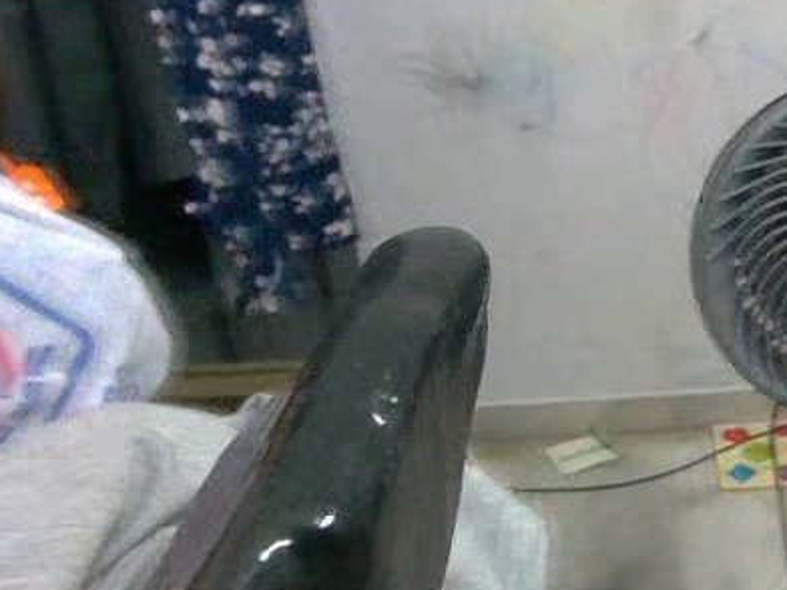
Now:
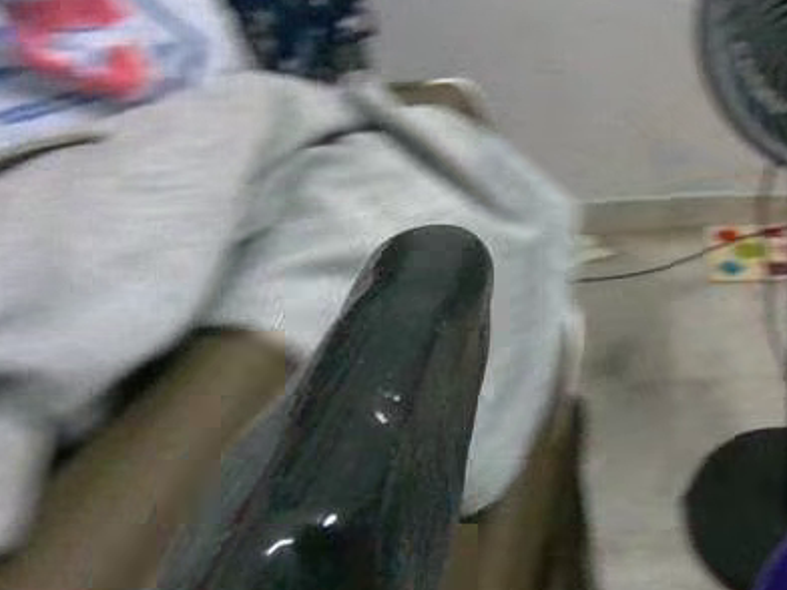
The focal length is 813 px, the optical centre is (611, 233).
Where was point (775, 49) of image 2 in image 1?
[779, 284]
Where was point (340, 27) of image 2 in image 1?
[328, 231]
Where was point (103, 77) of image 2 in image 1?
out of view
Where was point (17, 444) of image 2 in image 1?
out of view
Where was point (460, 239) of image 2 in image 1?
on the gripper
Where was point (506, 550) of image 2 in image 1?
out of view
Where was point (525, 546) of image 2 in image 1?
out of view
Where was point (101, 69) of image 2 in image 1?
out of view
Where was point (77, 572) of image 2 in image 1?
out of view
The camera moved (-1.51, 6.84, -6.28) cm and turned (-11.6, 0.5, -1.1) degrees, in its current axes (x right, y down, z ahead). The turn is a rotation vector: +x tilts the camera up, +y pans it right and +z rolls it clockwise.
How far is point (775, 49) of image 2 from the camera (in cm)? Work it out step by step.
Match in image 1: (779, 284)
Lens distortion: small
With the camera's turn undone = (779, 284) rotated by (11.6, -0.5, 1.1) degrees = (773, 122)
Disparity in y = 122 - 49 = 73 px
Pixels from centre = 122 - 233 = -111 px
Depth = (focal length * move down - pixels from centre * move ahead) / disparity = (813 * 6.84 - (-111) * (-6.28)) / 73 = (5560.92 - 697.08) / 73 = 4863.84 / 73 = 66.6 cm
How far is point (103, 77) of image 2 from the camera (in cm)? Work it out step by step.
Match in image 1: out of view, so can't triangulate
Estimated depth ≈ 35.4 cm
